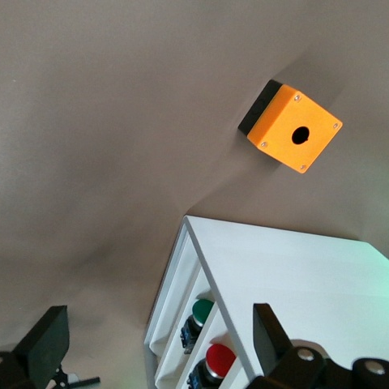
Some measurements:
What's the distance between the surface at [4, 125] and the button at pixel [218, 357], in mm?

356

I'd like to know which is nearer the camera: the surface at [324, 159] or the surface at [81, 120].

surface at [81, 120]

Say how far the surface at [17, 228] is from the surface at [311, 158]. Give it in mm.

378

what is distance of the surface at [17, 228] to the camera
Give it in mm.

396

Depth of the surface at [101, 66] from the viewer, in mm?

325

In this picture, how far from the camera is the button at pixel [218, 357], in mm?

363

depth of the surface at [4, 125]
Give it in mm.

330

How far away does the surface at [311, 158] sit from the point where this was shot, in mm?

371

